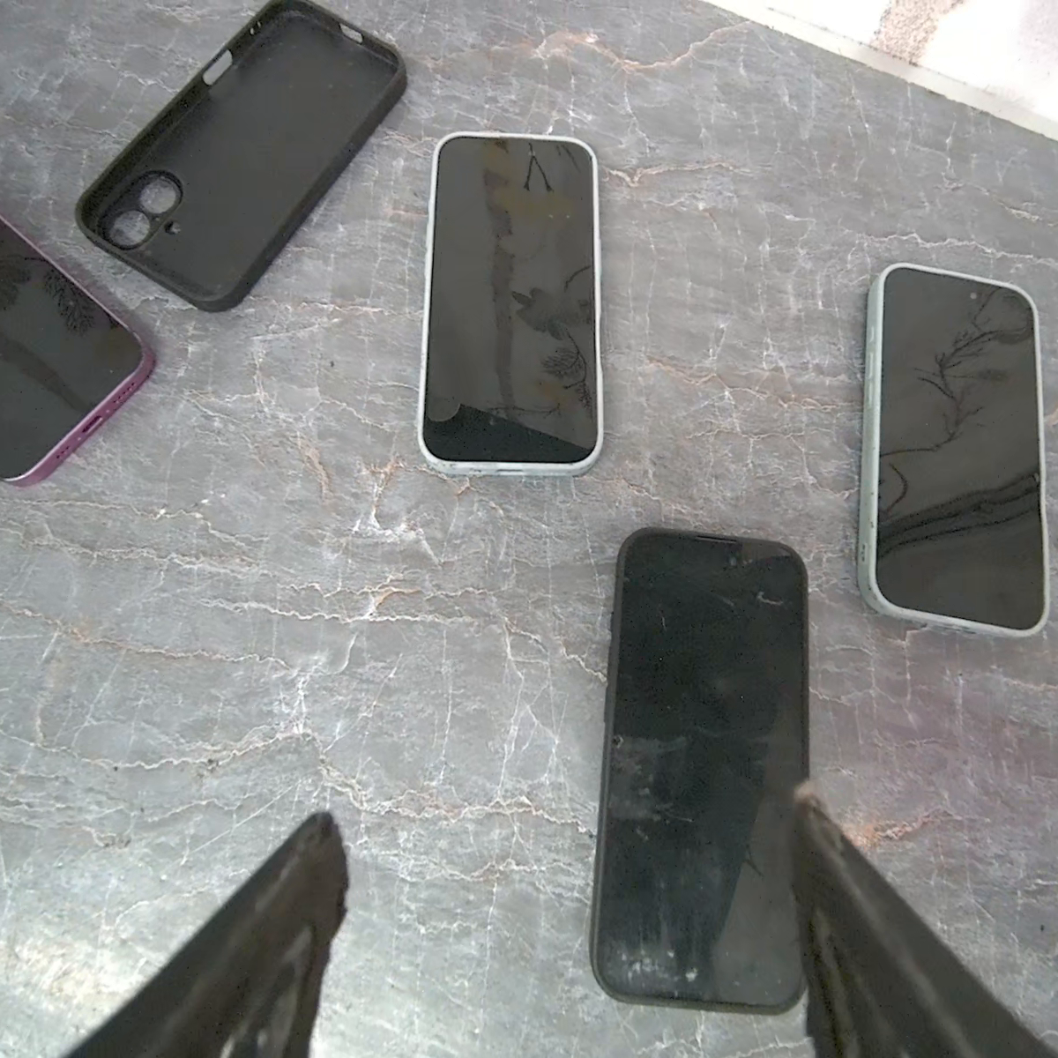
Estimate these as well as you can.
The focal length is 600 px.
Turning the camera which way, left or right, would fail to move the dark phone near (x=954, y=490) toward the centre of the frame?
Left.
A crop window starts centred on the image; to bring it closer to the dark phone, should it slide right or left?
Right.
